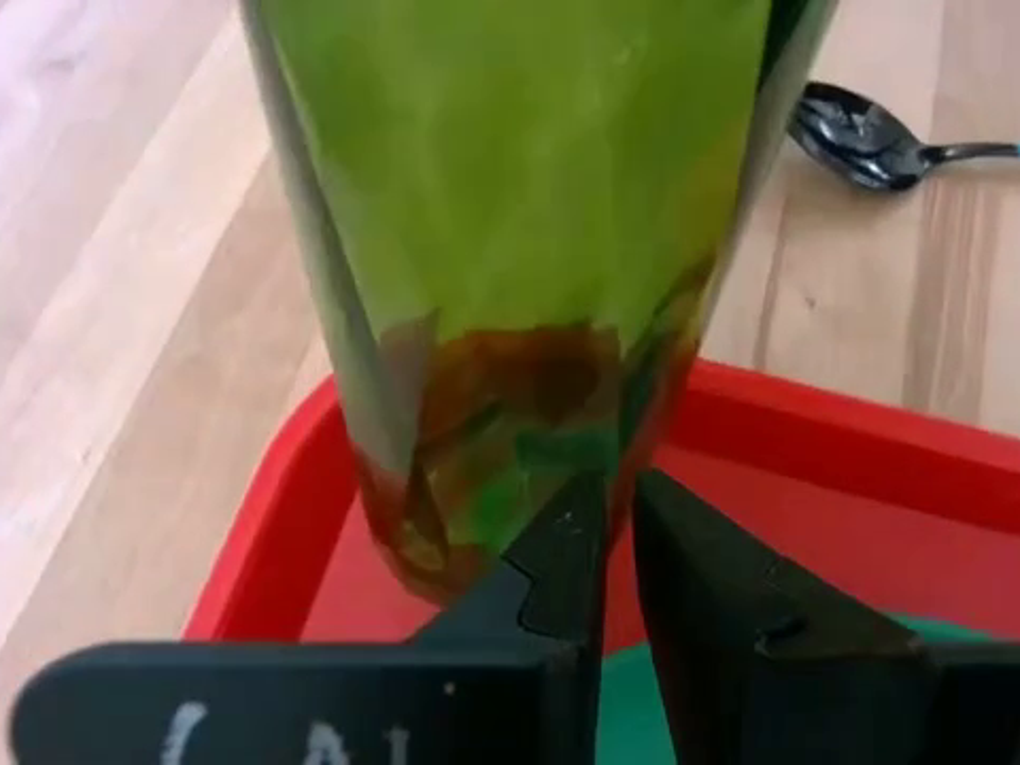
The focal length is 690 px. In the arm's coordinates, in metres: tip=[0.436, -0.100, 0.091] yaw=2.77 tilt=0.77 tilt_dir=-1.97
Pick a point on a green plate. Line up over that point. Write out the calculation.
Green plate: at (632, 725)
Going straight down, the gripper lands at: (588, 589)
Error right in the image ≈ 0.008 m
Error up in the image ≈ -0.033 m
Image right, in the arm's axes = (cos(yaw), sin(yaw)) = (cos(2.77), sin(2.77)) = (-0.932, 0.363)
Image up, in the arm's axes = (-sin(yaw), cos(yaw)) = (-0.363, -0.932)
Move = error right × image right + error up × image up = 0.008 × (-0.932, 0.363) + (-0.033) × (-0.363, -0.932) = (0.005, 0.034) m
Target = tip + move = (0.436, -0.100) + (0.005, 0.034) = (0.441, -0.066) m
Length of the move = √(0.005² + 0.034²) = 0.034 m
Already lined up (within 0.02 m)? 0.034 ≥ 0.02, so no
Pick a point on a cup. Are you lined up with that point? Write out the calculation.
Cup: at (530, 141)
Going straight down, the gripper lands at: (588, 589)
Error right in the image ≈ -0.014 m
Error up in the image ≈ 0.026 m
Image right, in the arm's axes = (cos(yaw), sin(yaw)) = (cos(2.77), sin(2.77)) = (-0.932, 0.363)
Image up, in the arm's axes = (-sin(yaw), cos(yaw)) = (-0.363, -0.932)
Move = error right × image right + error up × image up = -0.014 × (-0.932, 0.363) + 0.026 × (-0.363, -0.932) = (0.004, -0.029) m
Target = tip + move = (0.436, -0.100) + (0.004, -0.029) = (0.440, -0.129) m
Length of the move = √(0.004² + (-0.029)²) = 0.029 m
Lined up (within 0.02 m)? 0.029 ≥ 0.02, so no
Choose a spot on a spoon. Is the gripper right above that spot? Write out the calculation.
Spoon: at (851, 134)
Going straight down, the gripper lands at: (588, 589)
Error right in the image ≈ 0.087 m
Error up in the image ≈ 0.138 m
Image right, in the arm's axes = (cos(yaw), sin(yaw)) = (cos(2.77), sin(2.77)) = (-0.932, 0.363)
Image up, in the arm's axes = (-sin(yaw), cos(yaw)) = (-0.363, -0.932)
Move = error right × image right + error up × image up = 0.087 × (-0.932, 0.363) + 0.138 × (-0.363, -0.932) = (-0.131, -0.097) m
Target = tip + move = (0.436, -0.100) + (-0.131, -0.097) = (0.305, -0.197) m
Length of the move = √((-0.131)² + (-0.097)²) = 0.163 m
Lined up (within 0.02 m)? 0.163 ≥ 0.02, so no
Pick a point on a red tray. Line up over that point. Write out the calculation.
Red tray: at (1001, 534)
Going straight down, the gripper lands at: (588, 589)
Error right in the image ≈ 0.115 m
Error up in the image ≈ 0.013 m
Image right, in the arm's axes = (cos(yaw), sin(yaw)) = (cos(2.77), sin(2.77)) = (-0.932, 0.363)
Image up, in the arm's axes = (-sin(yaw), cos(yaw)) = (-0.363, -0.932)
Move = error right × image right + error up × image up = 0.115 × (-0.932, 0.363) + 0.013 × (-0.363, -0.932) = (-0.112, 0.030) m
Target = tip + move = (0.436, -0.100) + (-0.112, 0.030) = (0.324, -0.070) m
Length of the move = √((-0.112)² + 0.030²) = 0.116 m
Already lined up (within 0.02 m)? 0.116 ≥ 0.02, so no
